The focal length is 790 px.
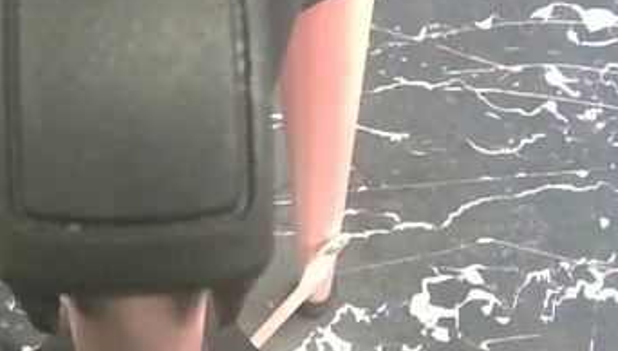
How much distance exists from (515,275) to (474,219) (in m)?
0.033

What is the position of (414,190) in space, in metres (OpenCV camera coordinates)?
(0.050, 0.008, 0.408)

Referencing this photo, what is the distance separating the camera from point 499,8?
464 millimetres

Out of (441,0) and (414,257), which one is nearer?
(414,257)

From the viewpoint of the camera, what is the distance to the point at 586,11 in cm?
47.2

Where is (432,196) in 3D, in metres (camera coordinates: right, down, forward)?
(0.059, 0.011, 0.408)

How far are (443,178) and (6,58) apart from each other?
1.192 ft

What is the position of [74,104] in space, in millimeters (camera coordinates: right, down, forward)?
(-19, -6, 62)

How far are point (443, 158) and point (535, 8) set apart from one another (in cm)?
11.2

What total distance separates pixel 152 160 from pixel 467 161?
368mm

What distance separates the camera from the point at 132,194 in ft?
0.202

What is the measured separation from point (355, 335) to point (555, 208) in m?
0.122

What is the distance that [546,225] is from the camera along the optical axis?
0.411 metres

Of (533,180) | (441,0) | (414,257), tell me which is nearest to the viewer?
(414,257)

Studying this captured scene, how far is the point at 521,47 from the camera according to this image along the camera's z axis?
17.91 inches

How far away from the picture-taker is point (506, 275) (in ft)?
1.300

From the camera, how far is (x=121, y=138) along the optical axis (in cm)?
6.2

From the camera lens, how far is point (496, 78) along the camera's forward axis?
44.3 centimetres

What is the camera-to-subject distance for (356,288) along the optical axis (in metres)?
0.381

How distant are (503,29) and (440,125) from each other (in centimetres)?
7.3

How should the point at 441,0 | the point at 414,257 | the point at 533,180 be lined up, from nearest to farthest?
the point at 414,257 < the point at 533,180 < the point at 441,0
